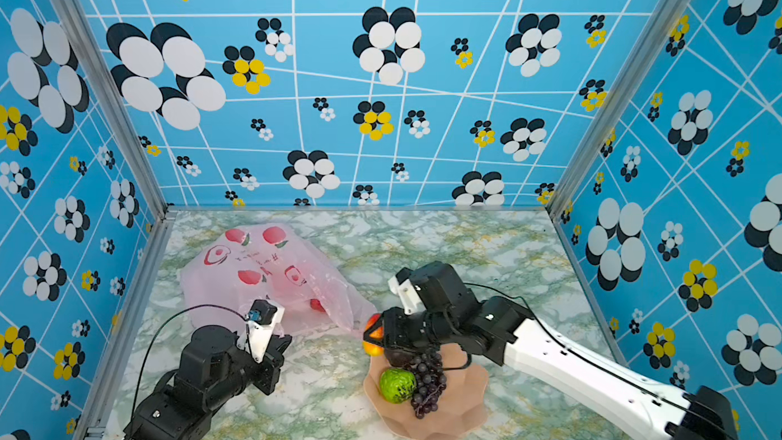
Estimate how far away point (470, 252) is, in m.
1.128
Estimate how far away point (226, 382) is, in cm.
59.7
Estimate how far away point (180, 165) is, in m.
1.153
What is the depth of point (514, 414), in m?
0.852
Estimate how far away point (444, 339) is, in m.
0.635
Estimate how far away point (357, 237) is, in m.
1.164
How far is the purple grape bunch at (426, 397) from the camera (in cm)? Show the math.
Endpoints: (418, 419), (435, 375)
Physical size ≈ 9.3 cm
Size in pixels = √((435 − 418)² + (419 − 375)²) = 47 px
Focal length ≈ 410 px
Depth = focal length × physical size ÷ size in pixels = 410 × 9.3 ÷ 47 = 81.1 cm
